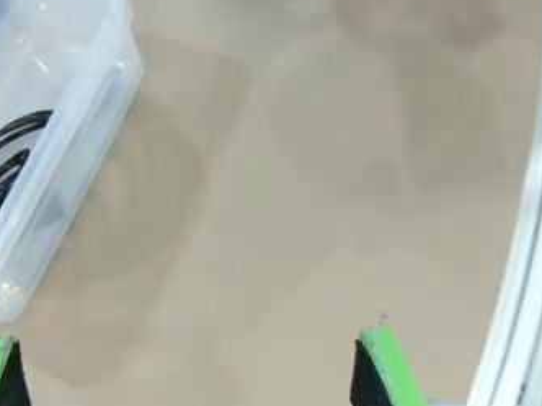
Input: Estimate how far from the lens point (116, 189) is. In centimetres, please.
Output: 53.5 cm
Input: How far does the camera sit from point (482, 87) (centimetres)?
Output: 51.3 cm
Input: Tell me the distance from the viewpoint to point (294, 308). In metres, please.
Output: 0.472 m
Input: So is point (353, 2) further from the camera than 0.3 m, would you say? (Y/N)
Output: Y
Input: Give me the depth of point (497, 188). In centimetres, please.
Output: 48.0 cm
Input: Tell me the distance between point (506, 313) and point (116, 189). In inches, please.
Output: 16.3 in
